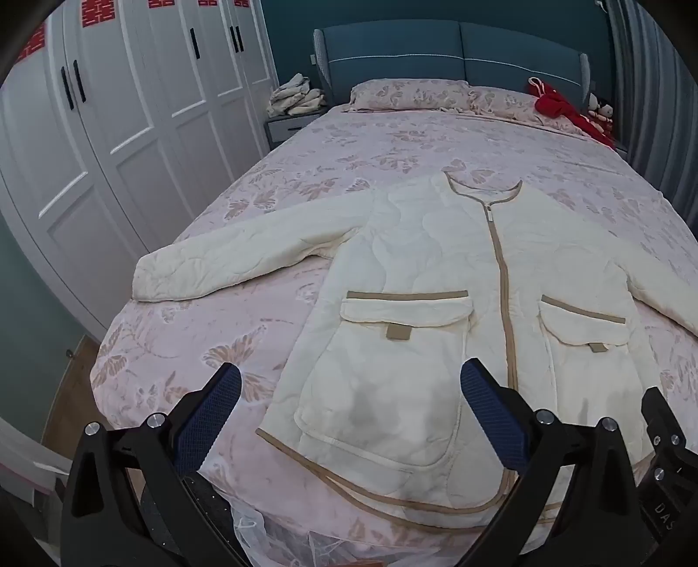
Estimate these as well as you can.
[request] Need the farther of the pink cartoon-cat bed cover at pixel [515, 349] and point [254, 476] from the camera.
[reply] not in view
[request] The spread at pixel [247, 320] further away than point [453, 437]? Reply YES or NO.
[reply] YES
